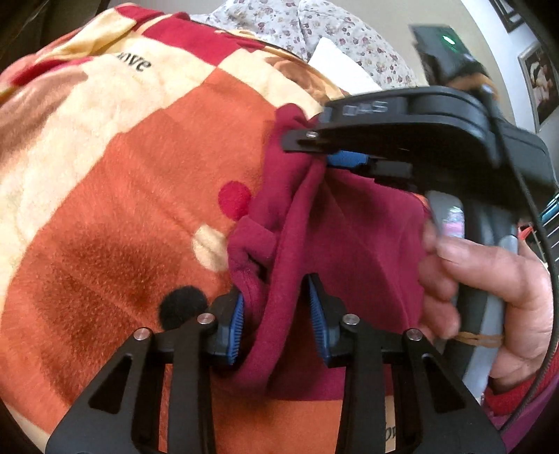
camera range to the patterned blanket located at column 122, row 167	4.2 inches.
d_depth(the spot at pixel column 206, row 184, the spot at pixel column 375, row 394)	3.9 inches.
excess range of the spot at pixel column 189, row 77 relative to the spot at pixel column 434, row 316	3.1 inches.
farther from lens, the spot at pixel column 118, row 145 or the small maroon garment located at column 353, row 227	The small maroon garment located at column 353, row 227.
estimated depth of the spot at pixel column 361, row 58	25.0 inches.
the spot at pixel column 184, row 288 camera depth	4.2 inches.
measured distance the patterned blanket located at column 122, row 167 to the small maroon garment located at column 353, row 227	7.2 inches.
